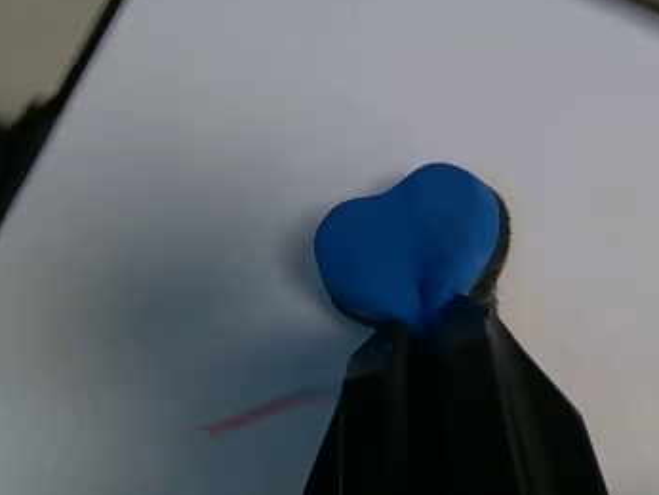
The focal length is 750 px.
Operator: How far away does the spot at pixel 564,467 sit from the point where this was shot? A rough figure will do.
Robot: About 3 inches.
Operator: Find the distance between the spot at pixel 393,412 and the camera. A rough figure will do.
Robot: About 4 inches.
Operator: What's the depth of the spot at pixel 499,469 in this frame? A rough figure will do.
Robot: About 3 inches.
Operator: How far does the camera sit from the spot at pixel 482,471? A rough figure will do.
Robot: About 3 inches.
